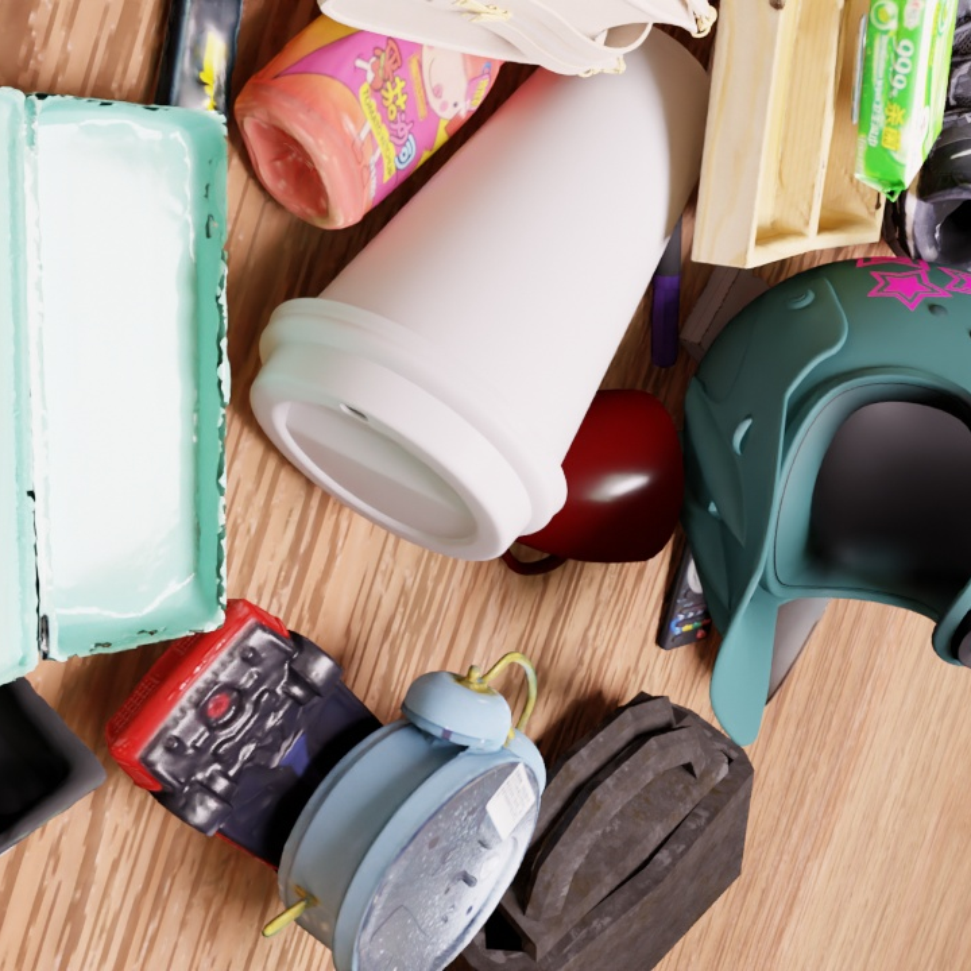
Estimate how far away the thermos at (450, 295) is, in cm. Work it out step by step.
Edge pixels: (661, 30), (446, 557)
Actual size parallel to the image plane ~ 23.6 cm
Size in the image = sqrt((661 - 446)**2 + (557 - 30)**2) = 569 px
Focal length ~ 1240 px
Distance from the camera = focal length * actual size / size in the image = 1240 * 23.6 / 569 = 51.4 cm
